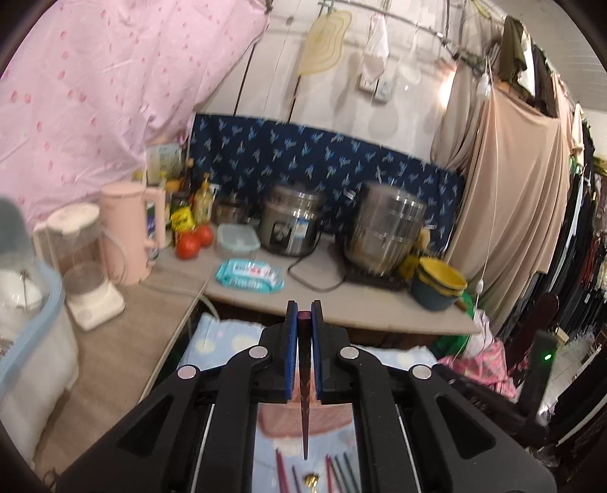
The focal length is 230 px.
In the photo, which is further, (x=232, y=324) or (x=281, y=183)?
(x=281, y=183)

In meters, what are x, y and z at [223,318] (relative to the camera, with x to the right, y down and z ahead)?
(-0.240, 0.217, 0.642)

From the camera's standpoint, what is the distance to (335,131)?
3.509ft

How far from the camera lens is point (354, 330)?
783mm

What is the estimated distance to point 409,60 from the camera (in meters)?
0.744

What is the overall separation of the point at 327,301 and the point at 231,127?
87.3cm

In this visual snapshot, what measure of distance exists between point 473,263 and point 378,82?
3.605 feet

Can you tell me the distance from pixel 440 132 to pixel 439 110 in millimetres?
150

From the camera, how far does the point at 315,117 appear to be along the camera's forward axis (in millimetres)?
1040

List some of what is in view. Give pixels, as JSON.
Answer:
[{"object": "dark maroon chopstick", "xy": [304, 398]}]

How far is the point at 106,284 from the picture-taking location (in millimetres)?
390

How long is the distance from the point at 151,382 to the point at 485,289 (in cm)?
161.5

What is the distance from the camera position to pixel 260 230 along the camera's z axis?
901mm

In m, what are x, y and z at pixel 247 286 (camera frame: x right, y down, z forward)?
(-0.165, 0.118, 0.660)

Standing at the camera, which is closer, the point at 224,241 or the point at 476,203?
the point at 224,241

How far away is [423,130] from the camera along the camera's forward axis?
3.472 feet

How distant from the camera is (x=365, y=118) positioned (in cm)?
104.0
